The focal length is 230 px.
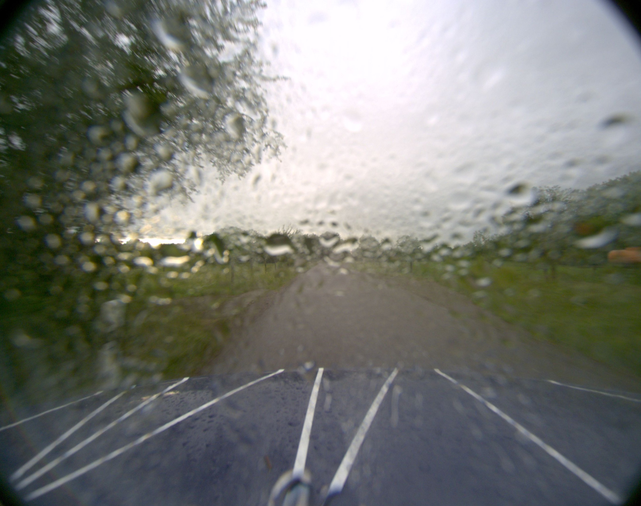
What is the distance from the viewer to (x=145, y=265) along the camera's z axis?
12.7 ft

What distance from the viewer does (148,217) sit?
5887 millimetres

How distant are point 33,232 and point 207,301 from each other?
5.73 meters

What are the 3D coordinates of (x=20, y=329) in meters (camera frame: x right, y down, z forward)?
(-3.00, 0.74, 2.24)

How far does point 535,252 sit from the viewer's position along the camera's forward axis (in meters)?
51.2

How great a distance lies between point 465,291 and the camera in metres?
8.38

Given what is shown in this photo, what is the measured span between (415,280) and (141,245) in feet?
41.1

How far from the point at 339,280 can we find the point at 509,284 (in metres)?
7.79

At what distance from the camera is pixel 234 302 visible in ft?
26.5

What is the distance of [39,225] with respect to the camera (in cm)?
319

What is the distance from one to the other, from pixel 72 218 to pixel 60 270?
3.21 feet

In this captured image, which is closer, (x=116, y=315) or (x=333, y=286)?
(x=116, y=315)

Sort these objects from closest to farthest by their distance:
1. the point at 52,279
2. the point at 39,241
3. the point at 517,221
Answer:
the point at 52,279
the point at 39,241
the point at 517,221

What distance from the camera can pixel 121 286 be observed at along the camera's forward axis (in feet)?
12.5

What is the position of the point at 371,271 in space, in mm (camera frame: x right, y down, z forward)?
(4008, 1305, 18298)

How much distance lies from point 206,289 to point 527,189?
73542 mm

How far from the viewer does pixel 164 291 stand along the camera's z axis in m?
9.52

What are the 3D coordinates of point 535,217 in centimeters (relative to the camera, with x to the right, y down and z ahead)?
(5125, -913, 5395)

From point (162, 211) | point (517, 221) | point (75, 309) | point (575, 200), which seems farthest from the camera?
point (517, 221)

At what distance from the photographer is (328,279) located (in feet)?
45.4

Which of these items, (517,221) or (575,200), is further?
(517,221)

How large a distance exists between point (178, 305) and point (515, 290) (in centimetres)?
1073

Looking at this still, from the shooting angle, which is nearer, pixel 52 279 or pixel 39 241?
pixel 52 279
